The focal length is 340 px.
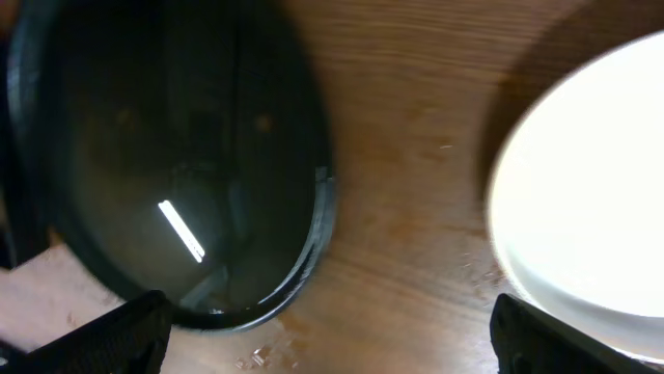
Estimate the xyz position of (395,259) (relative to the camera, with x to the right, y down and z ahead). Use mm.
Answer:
(54, 59, 273)

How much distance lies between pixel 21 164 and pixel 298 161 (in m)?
0.336

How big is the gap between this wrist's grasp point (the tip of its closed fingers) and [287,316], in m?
0.254

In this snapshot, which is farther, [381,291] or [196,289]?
[196,289]

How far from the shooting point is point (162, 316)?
92 millimetres

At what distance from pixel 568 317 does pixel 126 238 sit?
41.5 cm

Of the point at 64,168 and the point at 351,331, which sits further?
the point at 64,168

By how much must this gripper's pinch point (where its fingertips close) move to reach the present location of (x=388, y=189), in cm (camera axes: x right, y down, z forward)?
(4.6, -3.2, 16.5)

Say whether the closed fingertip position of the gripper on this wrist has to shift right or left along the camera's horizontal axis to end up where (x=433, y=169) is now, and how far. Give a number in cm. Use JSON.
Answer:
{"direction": "right", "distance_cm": 7.6}

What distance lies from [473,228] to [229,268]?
0.227 meters

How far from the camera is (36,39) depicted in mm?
328

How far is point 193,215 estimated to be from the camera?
33.0 cm

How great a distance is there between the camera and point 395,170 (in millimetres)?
254

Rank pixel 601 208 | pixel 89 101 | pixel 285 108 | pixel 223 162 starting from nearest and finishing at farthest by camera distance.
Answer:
1. pixel 601 208
2. pixel 285 108
3. pixel 223 162
4. pixel 89 101

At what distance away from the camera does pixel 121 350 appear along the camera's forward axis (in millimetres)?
75

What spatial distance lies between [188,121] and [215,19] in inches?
3.55

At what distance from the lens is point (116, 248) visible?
0.383 m

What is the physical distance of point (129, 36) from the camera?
0.985 ft

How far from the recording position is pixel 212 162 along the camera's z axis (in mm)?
306

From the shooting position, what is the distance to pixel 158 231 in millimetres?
352

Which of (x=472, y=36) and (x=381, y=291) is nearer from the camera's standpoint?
(x=472, y=36)

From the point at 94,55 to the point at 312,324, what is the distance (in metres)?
0.331

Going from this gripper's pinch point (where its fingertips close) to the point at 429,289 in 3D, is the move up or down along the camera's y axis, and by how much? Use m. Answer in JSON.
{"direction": "down", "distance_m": 0.048}

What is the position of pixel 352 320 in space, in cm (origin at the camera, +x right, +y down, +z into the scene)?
(2.1, 12.1, 30.3)

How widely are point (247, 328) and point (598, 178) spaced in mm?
316

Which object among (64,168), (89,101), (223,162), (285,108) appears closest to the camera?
(285,108)

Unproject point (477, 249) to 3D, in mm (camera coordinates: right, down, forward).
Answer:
(110, 47, 249)
